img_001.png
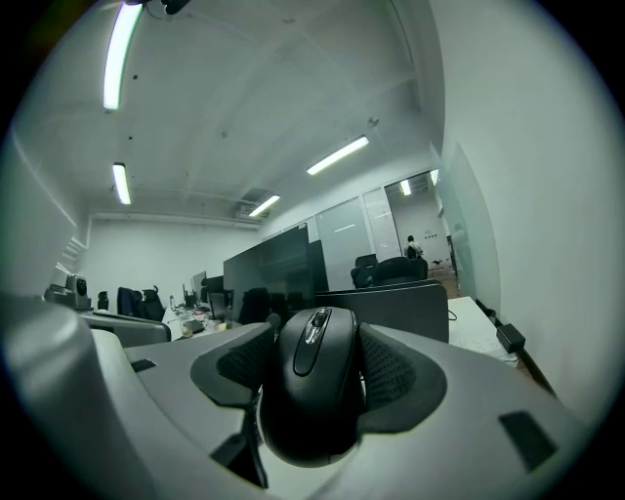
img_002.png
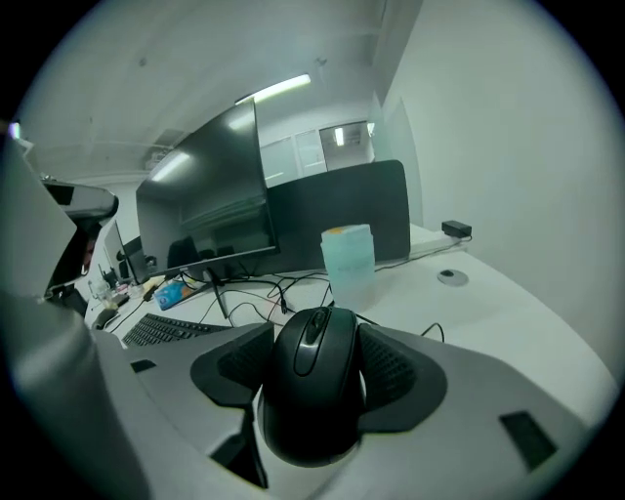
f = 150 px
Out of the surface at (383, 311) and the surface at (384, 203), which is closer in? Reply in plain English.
Should be the surface at (383, 311).
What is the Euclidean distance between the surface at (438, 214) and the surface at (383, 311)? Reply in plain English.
About 1.89 m, straight-line.
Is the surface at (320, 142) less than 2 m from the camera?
no
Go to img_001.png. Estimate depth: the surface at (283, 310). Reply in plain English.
Maybe 0.47 m.
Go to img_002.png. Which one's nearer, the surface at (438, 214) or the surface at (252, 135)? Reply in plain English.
The surface at (252, 135), it seems.
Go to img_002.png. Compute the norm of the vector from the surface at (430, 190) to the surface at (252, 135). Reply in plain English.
Looks like 2.04 m.
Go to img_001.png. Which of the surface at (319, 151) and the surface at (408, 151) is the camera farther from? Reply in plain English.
The surface at (319, 151) is farther.
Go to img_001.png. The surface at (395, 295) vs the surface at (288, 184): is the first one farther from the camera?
no
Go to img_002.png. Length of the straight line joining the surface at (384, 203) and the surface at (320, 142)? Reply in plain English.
Somewhere around 3.03 m.
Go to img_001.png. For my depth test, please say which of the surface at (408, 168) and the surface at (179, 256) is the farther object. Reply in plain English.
The surface at (179, 256) is deeper.
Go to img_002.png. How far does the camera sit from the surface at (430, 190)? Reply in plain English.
That's 1.50 m.
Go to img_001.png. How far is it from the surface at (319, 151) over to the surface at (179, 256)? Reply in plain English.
It's about 4.87 m.
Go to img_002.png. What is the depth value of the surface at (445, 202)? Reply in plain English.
The camera is 1.27 m from the surface at (445, 202).
